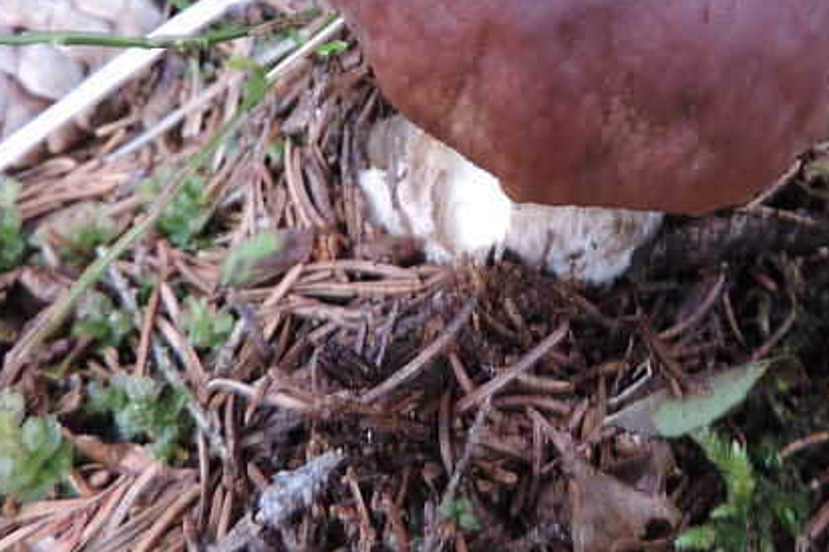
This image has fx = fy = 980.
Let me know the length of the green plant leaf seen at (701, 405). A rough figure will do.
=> ~3 centimetres
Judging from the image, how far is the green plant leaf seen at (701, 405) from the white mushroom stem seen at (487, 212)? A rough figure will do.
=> ~5 centimetres
